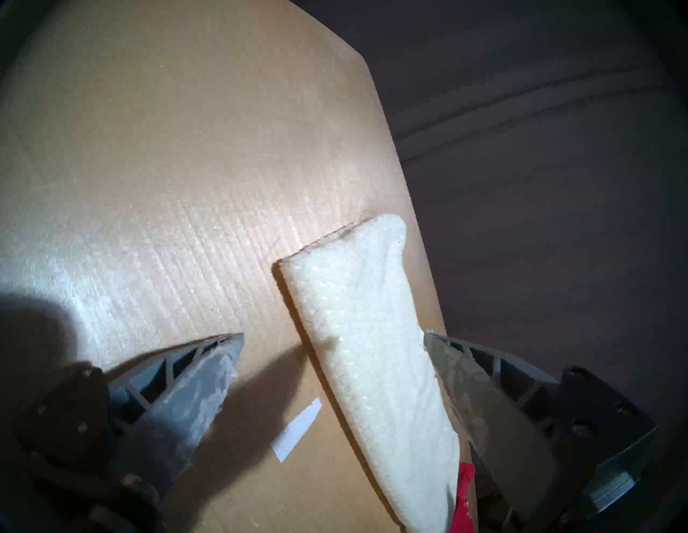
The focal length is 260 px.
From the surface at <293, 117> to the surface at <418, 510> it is 0.375 metres.
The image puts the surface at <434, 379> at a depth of 0.318 metres.
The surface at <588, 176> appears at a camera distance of 0.652 metres.
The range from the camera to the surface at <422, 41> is 0.747 metres.
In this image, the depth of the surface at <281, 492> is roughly 0.129 metres.
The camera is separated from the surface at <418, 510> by 0.209 metres.
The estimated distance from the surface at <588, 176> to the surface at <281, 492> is 1.027 metres.
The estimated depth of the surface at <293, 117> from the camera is 0.208 metres.
